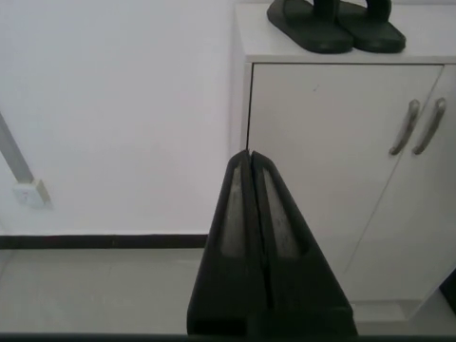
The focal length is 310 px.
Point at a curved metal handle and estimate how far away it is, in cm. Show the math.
Position in the image: (408, 126)
Edges: (395, 155), (417, 101)
Size in pixels = sqrt((417 - 395)**2 + (155 - 101)**2) = 58 px
Physical size ~ 7.8 cm
Distance from the camera = focal length * physical size / size in pixels = 310 * 7.8 / 58 = 41.7 cm
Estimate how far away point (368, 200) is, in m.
0.488
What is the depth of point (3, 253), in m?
0.901
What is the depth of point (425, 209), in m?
0.507
